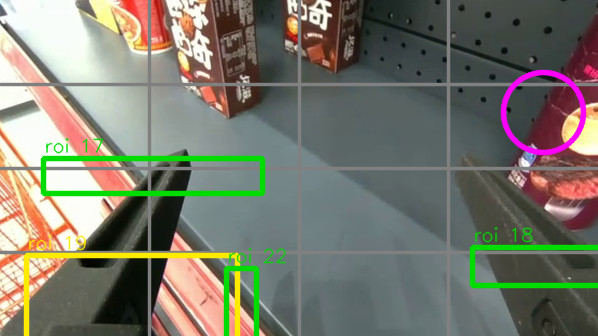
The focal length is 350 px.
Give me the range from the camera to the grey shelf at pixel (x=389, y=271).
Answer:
0.224 metres
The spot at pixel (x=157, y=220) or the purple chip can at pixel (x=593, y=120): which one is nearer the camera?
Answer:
the spot at pixel (x=157, y=220)
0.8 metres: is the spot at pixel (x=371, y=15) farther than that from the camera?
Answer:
no
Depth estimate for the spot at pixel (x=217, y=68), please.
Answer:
0.312 metres
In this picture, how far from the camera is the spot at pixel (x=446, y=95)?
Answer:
0.361 metres
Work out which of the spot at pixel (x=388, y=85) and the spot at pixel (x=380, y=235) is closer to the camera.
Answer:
the spot at pixel (x=380, y=235)
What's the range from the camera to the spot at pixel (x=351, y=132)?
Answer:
0.315 metres
